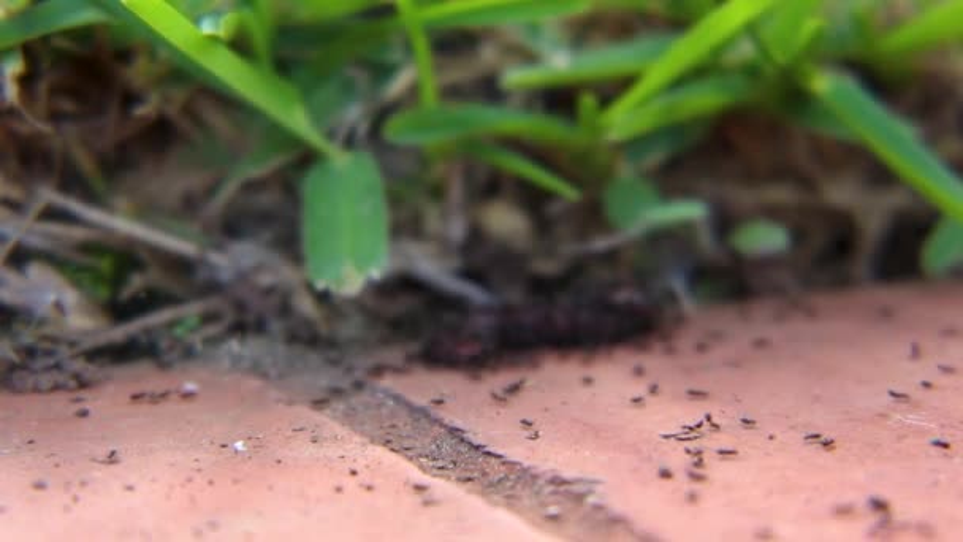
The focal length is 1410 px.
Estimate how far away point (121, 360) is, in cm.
24.8
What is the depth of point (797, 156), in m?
0.299
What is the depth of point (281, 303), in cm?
25.9
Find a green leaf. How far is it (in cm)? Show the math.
Location: (477, 125)
Endpoints: (385, 124), (585, 135)
Span in pixels = √((585 - 385)² + (135 - 124)²) = 200 px
Real span ≈ 3.8 cm
Depth = focal length · real span / span in pixels = 1410 · 3.8 / 200 = 26.8 cm
